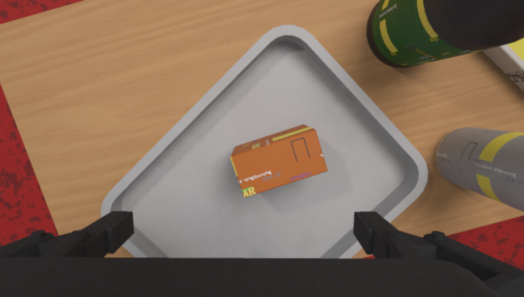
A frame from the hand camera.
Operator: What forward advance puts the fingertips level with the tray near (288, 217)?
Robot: 5.3 inches.
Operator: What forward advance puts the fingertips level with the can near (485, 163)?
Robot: 3.1 inches.
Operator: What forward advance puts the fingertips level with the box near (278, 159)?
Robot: 3.0 inches.
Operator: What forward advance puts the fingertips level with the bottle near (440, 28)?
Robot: 1.6 inches.
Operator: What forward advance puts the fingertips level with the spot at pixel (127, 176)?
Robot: 4.2 inches.
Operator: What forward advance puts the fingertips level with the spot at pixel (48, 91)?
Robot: 5.2 inches.
